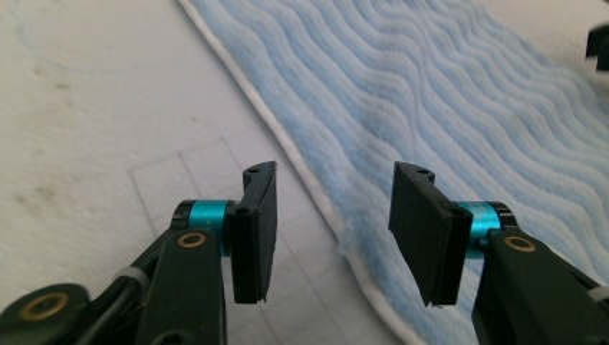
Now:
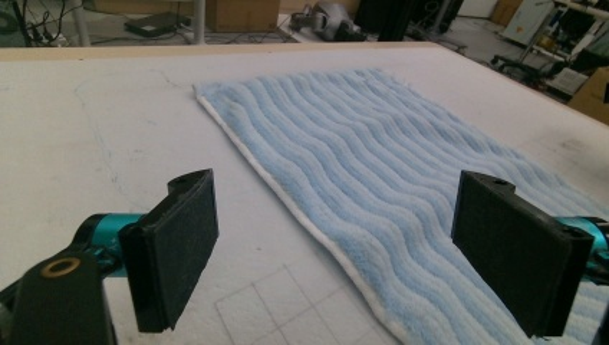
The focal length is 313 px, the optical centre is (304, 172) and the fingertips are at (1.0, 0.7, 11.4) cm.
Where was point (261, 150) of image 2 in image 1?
[213, 13]
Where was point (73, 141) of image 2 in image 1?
out of view
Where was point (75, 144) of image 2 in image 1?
out of view
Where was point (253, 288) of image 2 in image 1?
[180, 158]
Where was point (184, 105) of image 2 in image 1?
out of view
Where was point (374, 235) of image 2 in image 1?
[327, 125]
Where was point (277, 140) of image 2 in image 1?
[236, 3]
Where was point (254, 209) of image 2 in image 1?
[194, 75]
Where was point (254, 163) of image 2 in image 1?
[202, 26]
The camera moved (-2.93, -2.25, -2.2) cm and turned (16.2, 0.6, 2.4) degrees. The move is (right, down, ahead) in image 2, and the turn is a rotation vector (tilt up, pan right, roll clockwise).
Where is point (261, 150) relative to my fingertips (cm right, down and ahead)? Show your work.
Same point in image 1: (213, 13)
Lens distortion: small
Corrected for the turn = (213, 13) rotated by (-16.2, -0.6, -2.4) degrees = (214, 116)
Parallax in x = 214 − 261 = -47 px
Pixels from centre = 214 − 304 = -90 px
Depth = (focal length × move right − pixels from centre × move ahead) ÷ parallax = (313 × (-2.93) − (-90) × (-2.2)) ÷ (-47) = (-917.09 − 198) ÷ (-47) = -1115.09 ÷ (-47) = 23.7 cm
Right of the camera = (x − centre x) × depth ÷ focal length = (261 − 304) × 23.7 ÷ 313 = -3.3 cm
Down from the camera = (y − centre y) × depth ÷ focal length = (150 − 172) × 23.7 ÷ 313 = -1.7 cm
Offset = (right, down, depth) − fingertips = (-3.3, -1.7, 23.7) − (1.0, 0.7, 11.4) = (-4.3, -2.4, 12.3) cm
Would the fingertips close on that exact spot? no
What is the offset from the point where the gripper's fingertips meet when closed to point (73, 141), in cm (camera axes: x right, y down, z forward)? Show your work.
Same point in image 1: out of view, so can't triangulate
Depth ≈ 19.8 cm
Right of the camera ≈ -14.8 cm
Down from the camera ≈ -2.0 cm
Offset = (right, down, depth) − fingertips = (-14.8, -2.0, 19.8) − (1.0, 0.7, 11.4) = (-15.8, -2.7, 8.4) cm
Would the fingertips close on that exact spot? no
